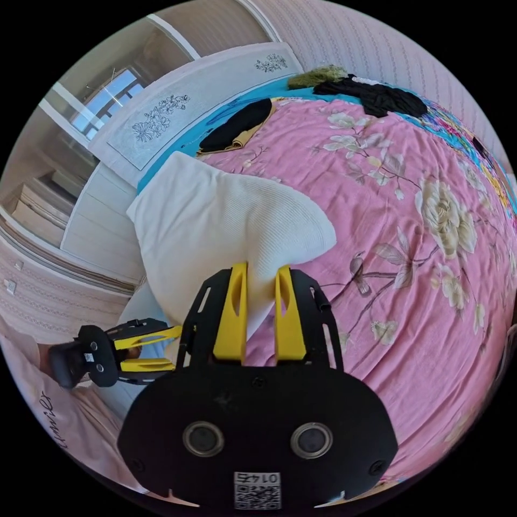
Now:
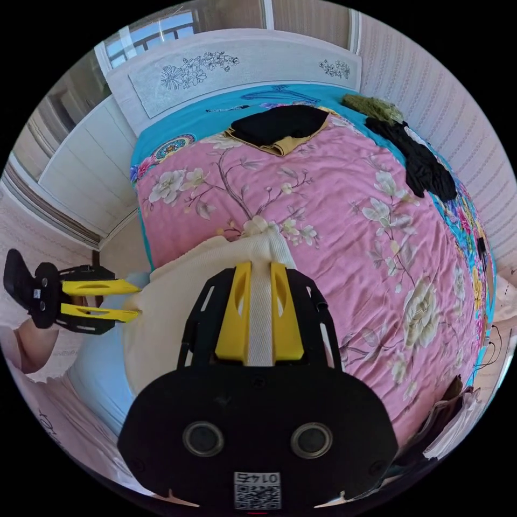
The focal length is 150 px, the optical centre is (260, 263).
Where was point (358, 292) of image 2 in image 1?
[349, 210]
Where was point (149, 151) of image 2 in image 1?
hidden
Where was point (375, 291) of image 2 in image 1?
[371, 204]
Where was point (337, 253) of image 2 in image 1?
[308, 186]
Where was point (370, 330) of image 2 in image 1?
[384, 245]
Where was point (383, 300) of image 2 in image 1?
[385, 209]
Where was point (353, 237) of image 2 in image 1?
[322, 169]
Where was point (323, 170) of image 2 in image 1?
[277, 137]
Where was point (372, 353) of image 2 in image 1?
[404, 274]
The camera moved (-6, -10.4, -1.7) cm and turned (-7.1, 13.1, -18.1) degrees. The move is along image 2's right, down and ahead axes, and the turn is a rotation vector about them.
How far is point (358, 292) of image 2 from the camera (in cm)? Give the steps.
In image 1: (349, 210)
Lens distortion: too large to triangulate
Depth by eye ≈ 20.5 cm
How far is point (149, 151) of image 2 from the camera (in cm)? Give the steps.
In image 1: hidden, so can't triangulate
Depth by eye ≈ 35.7 cm
